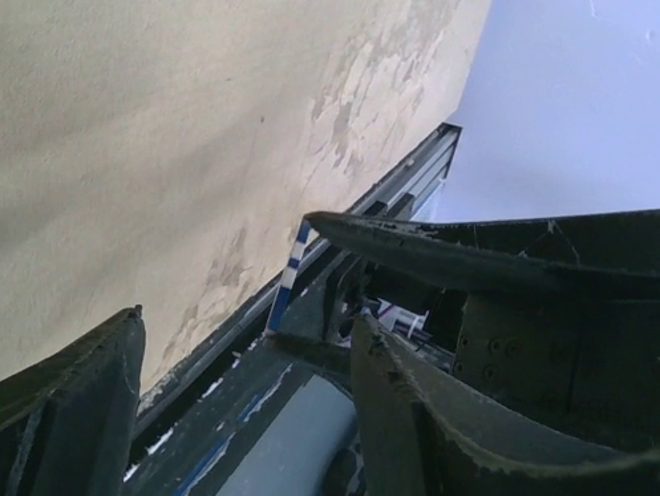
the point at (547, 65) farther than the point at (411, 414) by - 59.6 centimetres
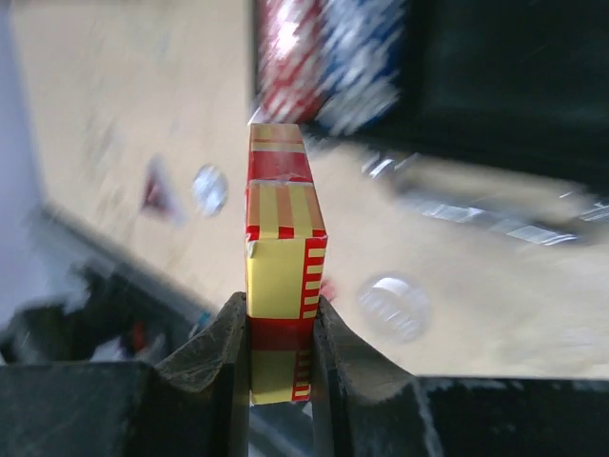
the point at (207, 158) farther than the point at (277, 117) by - 11.7 centimetres
